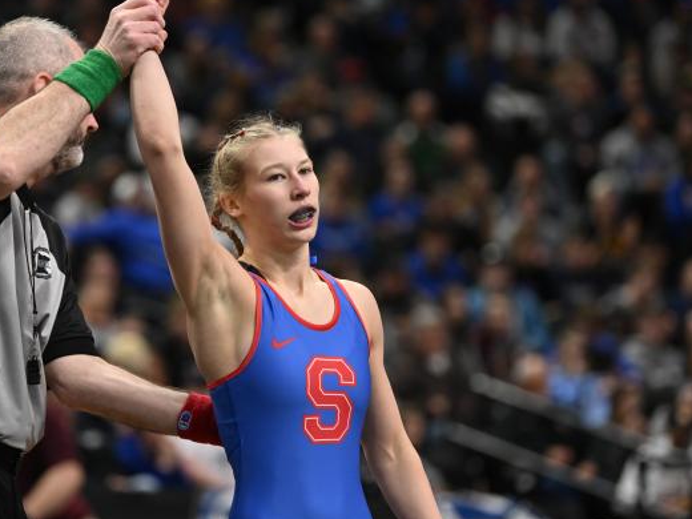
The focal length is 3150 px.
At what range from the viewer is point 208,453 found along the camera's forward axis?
18.5m

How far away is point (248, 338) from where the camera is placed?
7.86m

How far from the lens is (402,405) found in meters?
21.9

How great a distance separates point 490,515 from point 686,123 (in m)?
11.0

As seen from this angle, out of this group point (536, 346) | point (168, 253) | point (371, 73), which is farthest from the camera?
point (371, 73)

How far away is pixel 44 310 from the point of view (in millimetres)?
8338

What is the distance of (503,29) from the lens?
34028mm

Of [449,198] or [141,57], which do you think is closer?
[141,57]

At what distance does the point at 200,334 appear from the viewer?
7835 millimetres

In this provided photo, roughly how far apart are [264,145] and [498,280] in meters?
18.2

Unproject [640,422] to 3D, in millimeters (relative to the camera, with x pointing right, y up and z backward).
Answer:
(2194, -1214, -23541)

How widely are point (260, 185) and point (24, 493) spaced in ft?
21.4

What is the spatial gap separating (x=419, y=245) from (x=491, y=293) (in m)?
1.22

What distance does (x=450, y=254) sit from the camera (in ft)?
89.8

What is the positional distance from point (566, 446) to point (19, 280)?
614 inches

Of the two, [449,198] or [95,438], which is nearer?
[95,438]

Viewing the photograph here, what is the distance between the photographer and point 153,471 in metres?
18.9

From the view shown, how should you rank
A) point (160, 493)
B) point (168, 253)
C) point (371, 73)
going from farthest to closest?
point (371, 73)
point (160, 493)
point (168, 253)

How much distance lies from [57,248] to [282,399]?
1.15 m

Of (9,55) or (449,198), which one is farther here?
(449,198)

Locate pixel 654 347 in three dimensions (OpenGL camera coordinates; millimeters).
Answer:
(2545, -731, -26124)

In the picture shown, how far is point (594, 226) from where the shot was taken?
29818mm

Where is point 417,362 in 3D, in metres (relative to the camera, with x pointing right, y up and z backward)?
(0.53, -0.77, -23.65)
